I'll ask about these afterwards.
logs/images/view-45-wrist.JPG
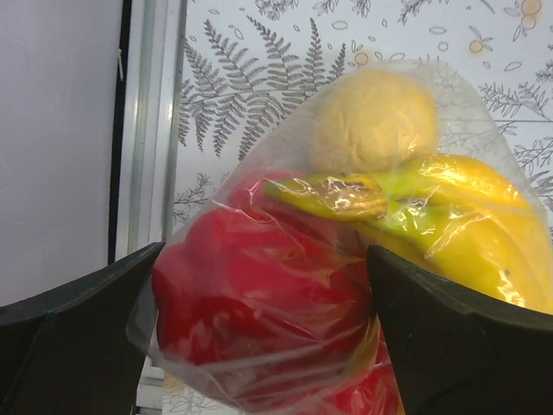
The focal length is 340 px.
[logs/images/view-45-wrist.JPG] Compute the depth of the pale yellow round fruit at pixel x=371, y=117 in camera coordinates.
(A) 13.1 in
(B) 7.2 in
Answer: B
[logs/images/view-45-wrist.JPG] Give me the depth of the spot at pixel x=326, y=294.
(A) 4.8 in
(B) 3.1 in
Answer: A
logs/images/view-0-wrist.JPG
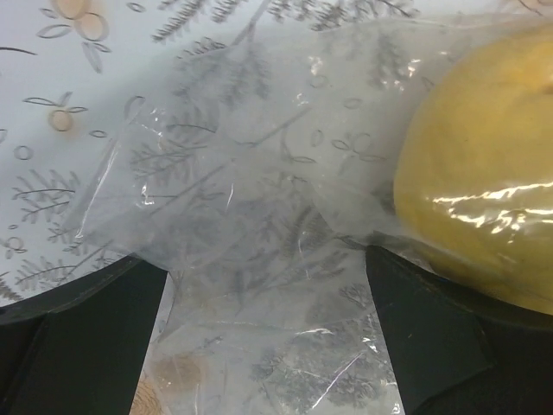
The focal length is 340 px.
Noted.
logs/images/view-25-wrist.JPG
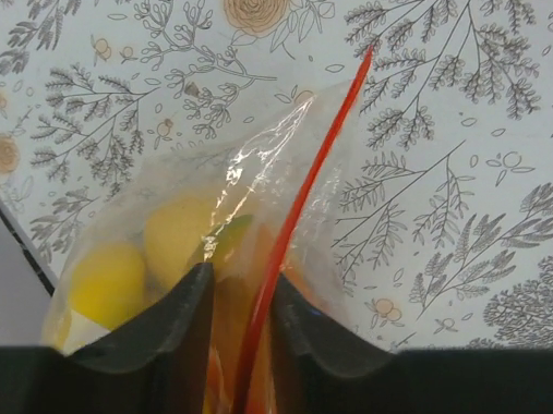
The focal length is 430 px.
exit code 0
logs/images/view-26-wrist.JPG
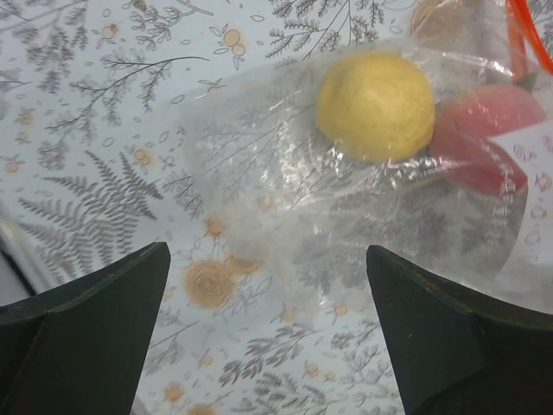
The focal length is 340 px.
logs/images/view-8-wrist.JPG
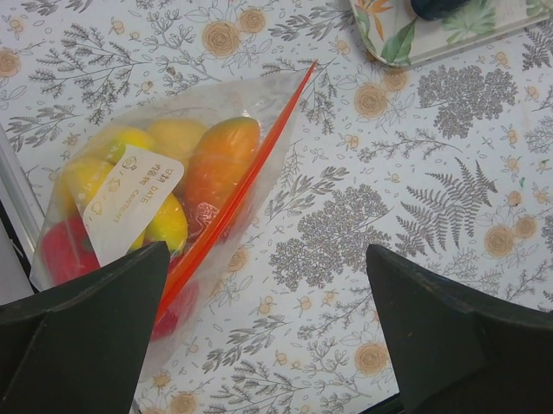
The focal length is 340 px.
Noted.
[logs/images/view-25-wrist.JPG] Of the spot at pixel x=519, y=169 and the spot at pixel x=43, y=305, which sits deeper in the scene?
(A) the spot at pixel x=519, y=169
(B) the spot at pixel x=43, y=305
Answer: B
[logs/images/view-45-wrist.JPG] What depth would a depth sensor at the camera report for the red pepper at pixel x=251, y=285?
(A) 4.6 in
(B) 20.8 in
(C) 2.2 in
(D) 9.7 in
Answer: A
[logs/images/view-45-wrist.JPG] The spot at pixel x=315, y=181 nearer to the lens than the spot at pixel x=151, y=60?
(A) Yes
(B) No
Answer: A
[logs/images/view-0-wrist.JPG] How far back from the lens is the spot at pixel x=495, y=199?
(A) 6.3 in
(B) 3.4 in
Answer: B
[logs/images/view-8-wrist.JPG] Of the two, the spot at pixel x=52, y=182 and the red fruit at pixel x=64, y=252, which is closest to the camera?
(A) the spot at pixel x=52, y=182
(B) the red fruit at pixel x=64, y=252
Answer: B
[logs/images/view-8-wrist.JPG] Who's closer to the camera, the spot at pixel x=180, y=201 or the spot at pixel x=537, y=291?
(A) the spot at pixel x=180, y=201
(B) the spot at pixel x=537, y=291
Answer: A
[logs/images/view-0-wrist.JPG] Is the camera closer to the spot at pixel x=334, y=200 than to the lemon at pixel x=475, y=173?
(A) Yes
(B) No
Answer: B
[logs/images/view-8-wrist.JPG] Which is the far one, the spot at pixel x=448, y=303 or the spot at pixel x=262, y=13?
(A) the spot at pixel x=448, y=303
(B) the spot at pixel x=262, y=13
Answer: B
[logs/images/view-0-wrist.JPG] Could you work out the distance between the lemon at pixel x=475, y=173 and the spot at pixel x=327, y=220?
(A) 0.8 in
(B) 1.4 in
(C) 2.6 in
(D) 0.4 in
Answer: C
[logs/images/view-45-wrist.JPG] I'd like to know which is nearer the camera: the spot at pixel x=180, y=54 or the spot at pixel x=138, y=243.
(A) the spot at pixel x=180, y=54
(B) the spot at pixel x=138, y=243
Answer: A
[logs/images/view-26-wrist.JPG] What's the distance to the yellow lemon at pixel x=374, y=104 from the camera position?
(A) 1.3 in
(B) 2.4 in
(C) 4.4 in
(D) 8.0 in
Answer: D
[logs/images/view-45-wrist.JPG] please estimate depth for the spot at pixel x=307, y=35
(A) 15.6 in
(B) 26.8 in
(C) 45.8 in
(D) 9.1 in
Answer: D
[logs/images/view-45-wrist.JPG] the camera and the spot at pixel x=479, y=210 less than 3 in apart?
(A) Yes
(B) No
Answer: B
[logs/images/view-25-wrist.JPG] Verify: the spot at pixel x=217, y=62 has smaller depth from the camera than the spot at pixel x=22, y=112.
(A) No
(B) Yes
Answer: B
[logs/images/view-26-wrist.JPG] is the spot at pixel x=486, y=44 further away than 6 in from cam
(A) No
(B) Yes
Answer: B
